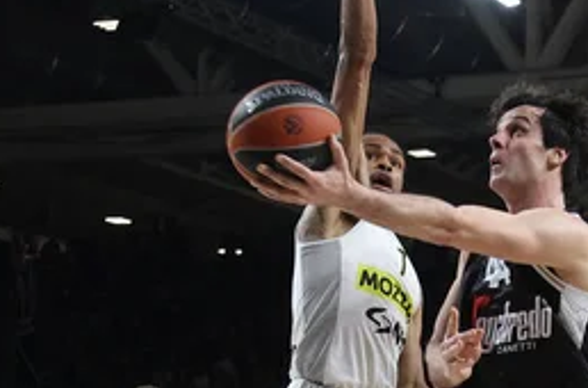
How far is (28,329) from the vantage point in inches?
1305

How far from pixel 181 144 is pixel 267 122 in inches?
809

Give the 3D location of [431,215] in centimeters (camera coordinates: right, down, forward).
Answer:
(34, 5, 466)

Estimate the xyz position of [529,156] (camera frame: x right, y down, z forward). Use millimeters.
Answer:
(741, -119, 5842)

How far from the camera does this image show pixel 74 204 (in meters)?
34.3

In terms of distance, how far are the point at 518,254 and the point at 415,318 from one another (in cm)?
144

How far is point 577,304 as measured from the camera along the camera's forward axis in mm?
5698

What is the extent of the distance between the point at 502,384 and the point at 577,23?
14.6m

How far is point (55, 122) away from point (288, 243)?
10632 mm

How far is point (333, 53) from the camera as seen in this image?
21.2m

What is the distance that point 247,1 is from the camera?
18520mm

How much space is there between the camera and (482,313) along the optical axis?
5.88 meters

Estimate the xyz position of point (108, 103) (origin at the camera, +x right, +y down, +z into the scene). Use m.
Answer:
(-2.31, -1.12, 23.50)

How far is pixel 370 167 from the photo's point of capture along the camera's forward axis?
20.7 ft

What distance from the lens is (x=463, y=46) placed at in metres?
21.7

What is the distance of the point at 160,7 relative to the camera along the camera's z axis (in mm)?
19354

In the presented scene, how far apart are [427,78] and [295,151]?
17.3 metres

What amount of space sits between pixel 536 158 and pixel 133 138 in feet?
65.7
